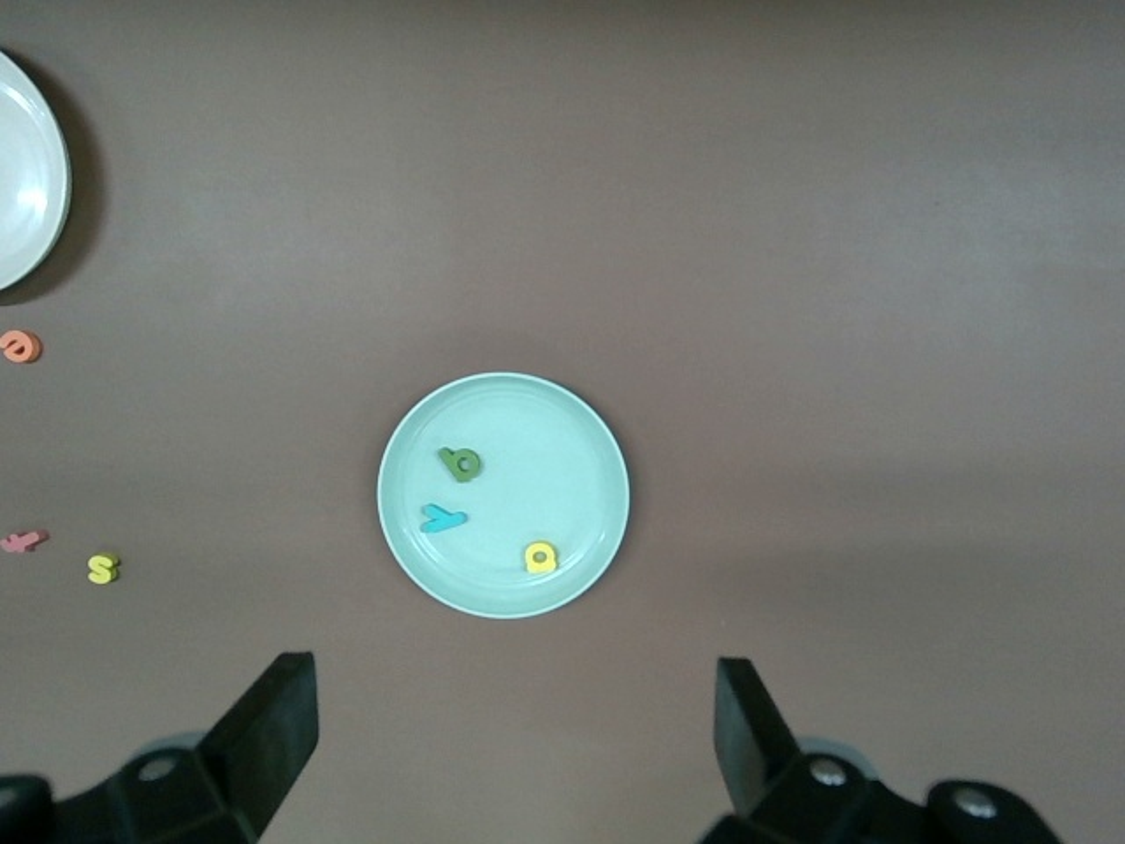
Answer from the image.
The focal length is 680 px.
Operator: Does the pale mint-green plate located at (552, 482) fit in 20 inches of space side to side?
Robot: yes
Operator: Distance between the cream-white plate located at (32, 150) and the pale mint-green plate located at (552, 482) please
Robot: Just about 18.7 inches.
